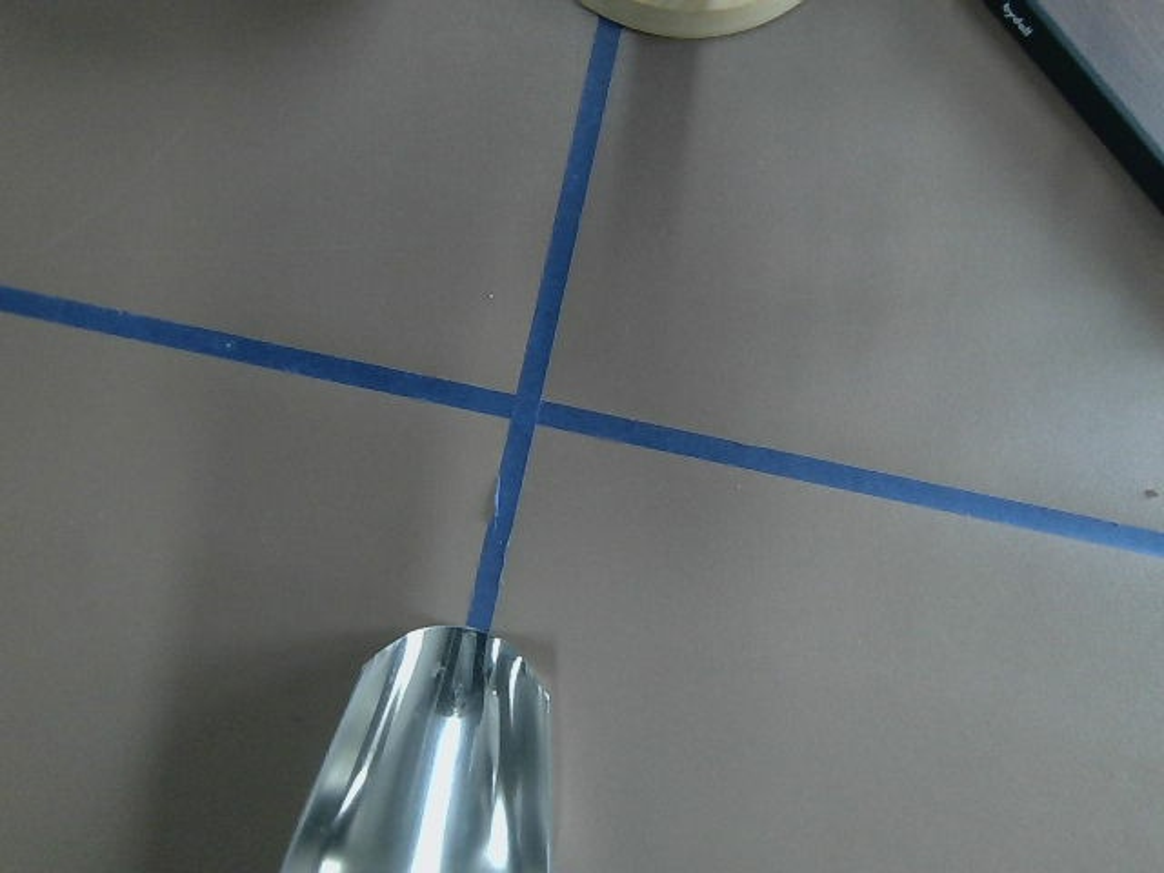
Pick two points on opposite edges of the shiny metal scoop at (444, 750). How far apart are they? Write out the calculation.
Actual size ≈ 8.3 cm
Edge pixels: (330, 750), (550, 750)
Size in the image = 550 - 330 = 220 px
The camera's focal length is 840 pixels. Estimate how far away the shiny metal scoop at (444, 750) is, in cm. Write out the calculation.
Distance = focal length * actual size / size in the image = 840 * 8.3 / 220 = 31.7 cm
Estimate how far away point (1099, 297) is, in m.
0.347
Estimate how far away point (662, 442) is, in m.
0.338
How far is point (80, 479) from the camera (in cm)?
32.7
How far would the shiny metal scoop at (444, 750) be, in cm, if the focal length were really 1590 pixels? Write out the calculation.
Distance = focal length * actual size / size in the image = 1590 * 8.3 / 220 = 60.0 cm
